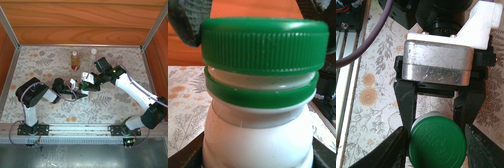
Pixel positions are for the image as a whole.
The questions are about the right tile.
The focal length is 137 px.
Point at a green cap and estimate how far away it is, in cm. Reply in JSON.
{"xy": [437, 143], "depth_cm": 8.7}
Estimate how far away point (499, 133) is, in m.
0.288
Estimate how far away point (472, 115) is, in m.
0.137
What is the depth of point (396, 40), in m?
0.343
